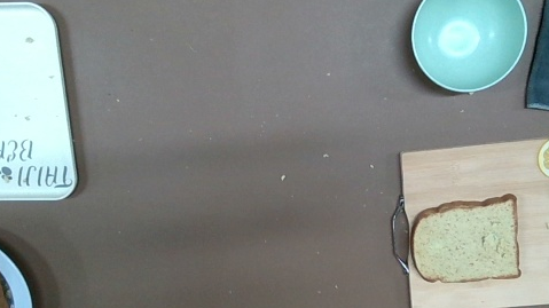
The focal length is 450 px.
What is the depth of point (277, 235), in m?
0.630
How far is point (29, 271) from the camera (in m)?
0.660
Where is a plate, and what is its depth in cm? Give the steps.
Pixel: (13, 121)
Endpoints: (16, 2), (16, 199)
Span in the image = 199 - 2 = 197 px
Physical span ≈ 26.9 cm
Depth = focal length * physical span / span in the image = 450 * 26.9 / 197 = 61.4 cm
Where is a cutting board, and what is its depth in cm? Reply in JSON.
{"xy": [473, 173], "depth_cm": 58.9}
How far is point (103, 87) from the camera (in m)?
0.595
